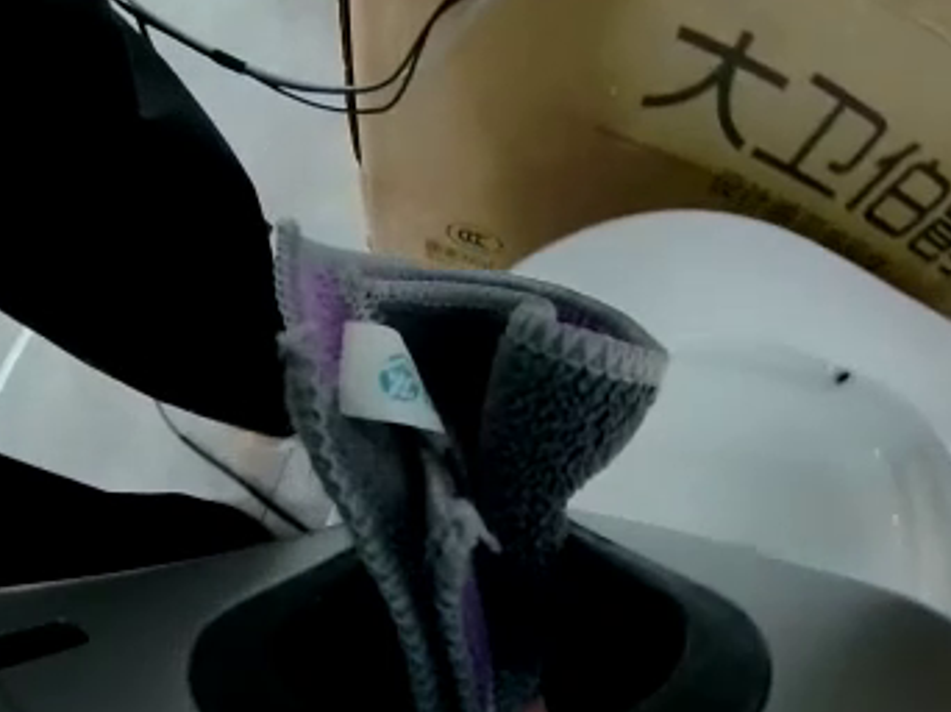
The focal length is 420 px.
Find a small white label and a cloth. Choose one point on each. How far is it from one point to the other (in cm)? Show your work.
Small white label: at (382, 382), depth ~ 7.4 cm
Cloth: at (449, 538), depth ~ 7.0 cm
Difference in the image plane ~ 3.1 cm
Depth difference = 7.4 - 7.0 = 0.4 cm
Distance = sqrt(difference in the image plane**2 + depth difference**2) = sqrt(3.1**2 + 0.4**2) = 3.1 cm
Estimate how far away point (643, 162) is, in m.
0.305
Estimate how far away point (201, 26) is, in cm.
128.5
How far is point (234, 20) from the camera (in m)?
1.284
